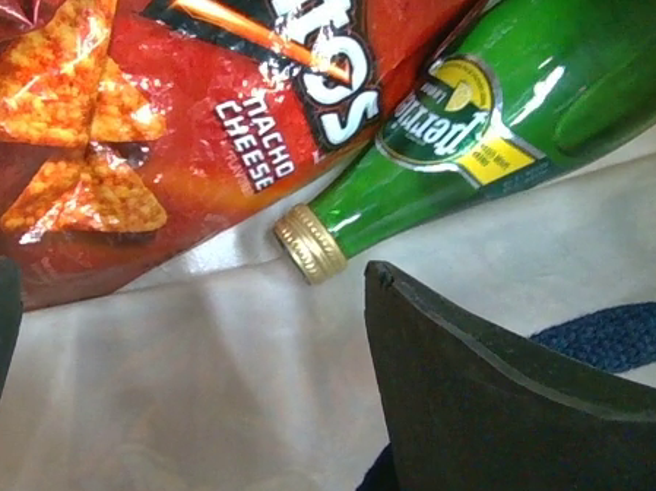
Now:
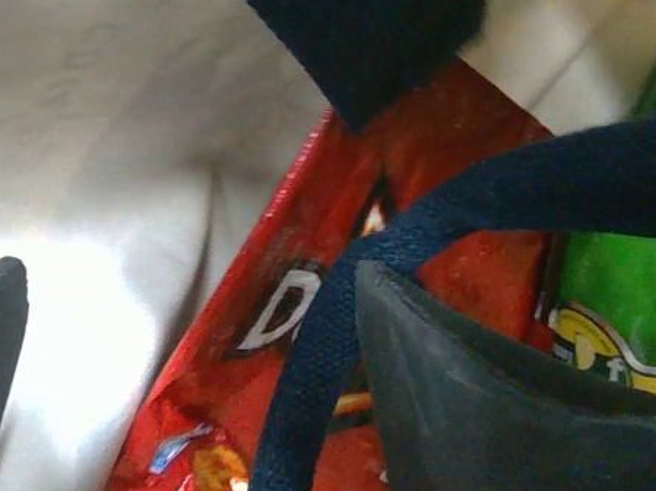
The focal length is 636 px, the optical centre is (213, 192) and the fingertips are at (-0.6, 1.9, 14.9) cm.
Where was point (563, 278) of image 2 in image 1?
[472, 33]
